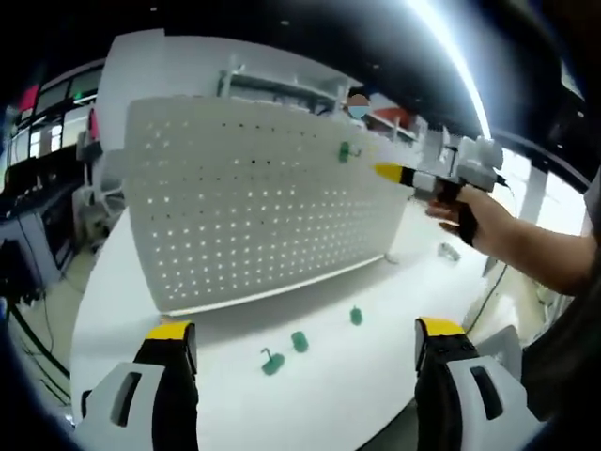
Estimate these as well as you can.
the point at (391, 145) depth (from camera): 44.0 centimeters.
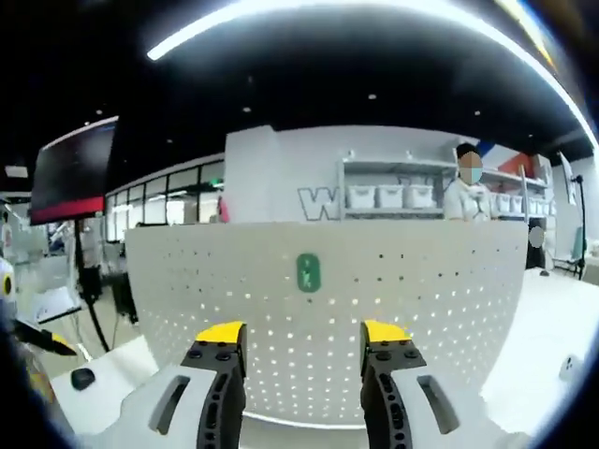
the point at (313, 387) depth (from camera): 22.3 centimeters.
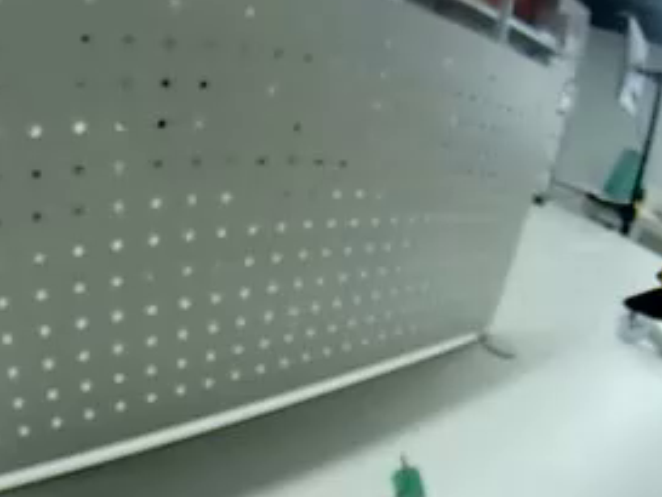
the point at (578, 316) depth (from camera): 87.1 centimeters.
